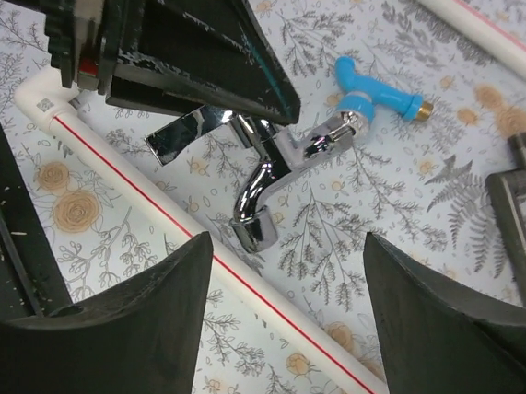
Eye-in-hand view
How much does the wrist need to advance for the fingertips to be even with the dark grey lever faucet at (511, 215)?
=> 11.7 centimetres from the fingertips.
how far till the fingertips are even with the light blue faucet at (368, 93)
=> 22.6 centimetres.
How far left or right of the fingertips is the light blue faucet at (368, 93)?
=> 8.0 centimetres to the right, more or less.
How far laterally do the gripper fingers have to travel to be aligned with the dark grey lever faucet at (511, 215)?
=> For the dark grey lever faucet at (511, 215): 20.8 centimetres to the right.
